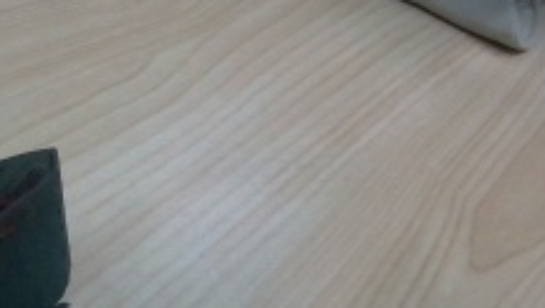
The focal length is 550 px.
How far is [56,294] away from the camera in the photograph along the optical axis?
0.274 feet

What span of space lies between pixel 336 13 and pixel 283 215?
0.119 m

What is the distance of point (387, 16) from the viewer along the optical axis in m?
0.252

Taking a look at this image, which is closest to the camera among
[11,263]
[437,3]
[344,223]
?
[11,263]

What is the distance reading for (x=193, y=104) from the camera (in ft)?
0.623

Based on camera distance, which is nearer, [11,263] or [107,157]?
[11,263]

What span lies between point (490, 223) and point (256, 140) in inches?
3.15

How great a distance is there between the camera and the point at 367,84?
0.214 m

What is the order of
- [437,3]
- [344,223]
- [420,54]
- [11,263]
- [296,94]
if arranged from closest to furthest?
[11,263], [344,223], [296,94], [420,54], [437,3]

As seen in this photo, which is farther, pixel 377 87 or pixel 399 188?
pixel 377 87

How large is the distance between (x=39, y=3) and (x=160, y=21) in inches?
1.88

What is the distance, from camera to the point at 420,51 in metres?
0.236

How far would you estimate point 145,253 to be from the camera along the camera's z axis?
0.146 m

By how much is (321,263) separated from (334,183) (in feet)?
0.103

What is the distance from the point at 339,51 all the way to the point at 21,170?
166mm

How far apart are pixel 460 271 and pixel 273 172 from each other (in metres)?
0.063

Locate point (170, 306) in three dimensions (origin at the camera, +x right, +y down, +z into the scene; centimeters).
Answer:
(-2.6, 3.8, 13.7)

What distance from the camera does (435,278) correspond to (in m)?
0.156

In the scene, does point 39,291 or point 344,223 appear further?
point 344,223

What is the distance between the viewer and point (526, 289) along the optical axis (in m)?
0.159

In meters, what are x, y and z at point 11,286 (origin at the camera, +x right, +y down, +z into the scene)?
(-0.035, 0.018, 0.072)

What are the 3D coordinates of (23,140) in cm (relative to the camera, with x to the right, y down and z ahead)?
(-7.6, -0.4, 16.6)

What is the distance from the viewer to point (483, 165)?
0.193m
